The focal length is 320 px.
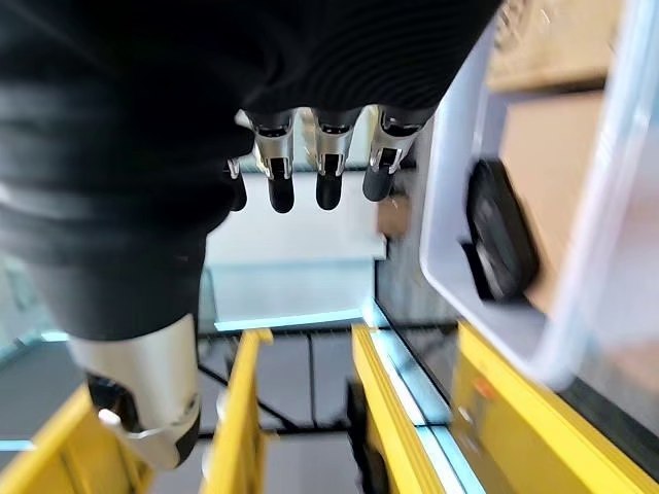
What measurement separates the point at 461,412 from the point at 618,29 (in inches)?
38.72

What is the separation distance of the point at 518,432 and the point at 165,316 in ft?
3.032

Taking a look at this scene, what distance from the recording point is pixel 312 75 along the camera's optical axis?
0.067 meters

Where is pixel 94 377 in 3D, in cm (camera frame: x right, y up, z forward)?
(-4.3, -2.3, 6.5)

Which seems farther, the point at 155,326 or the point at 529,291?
the point at 529,291

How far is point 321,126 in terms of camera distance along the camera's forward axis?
0.136 m

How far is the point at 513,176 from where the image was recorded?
1.421 ft

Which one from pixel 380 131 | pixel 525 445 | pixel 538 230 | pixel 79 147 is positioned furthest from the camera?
pixel 525 445

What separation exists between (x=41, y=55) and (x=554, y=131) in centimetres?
45.7

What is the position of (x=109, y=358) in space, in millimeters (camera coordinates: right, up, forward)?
(-39, -18, 62)

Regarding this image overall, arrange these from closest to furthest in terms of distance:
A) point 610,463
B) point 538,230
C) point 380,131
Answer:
point 380,131 < point 538,230 < point 610,463

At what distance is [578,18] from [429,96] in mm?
367

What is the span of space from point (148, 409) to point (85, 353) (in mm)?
18

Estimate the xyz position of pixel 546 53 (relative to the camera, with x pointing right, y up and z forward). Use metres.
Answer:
(0.249, 0.225, 0.347)

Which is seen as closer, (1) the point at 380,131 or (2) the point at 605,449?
(1) the point at 380,131

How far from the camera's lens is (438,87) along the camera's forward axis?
7.8 cm

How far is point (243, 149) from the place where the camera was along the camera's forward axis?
0.064m

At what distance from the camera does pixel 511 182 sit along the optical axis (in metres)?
0.438

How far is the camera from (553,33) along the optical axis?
0.335 metres

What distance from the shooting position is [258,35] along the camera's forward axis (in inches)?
2.03

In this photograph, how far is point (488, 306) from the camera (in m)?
0.505

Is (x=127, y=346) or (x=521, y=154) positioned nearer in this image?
(x=127, y=346)
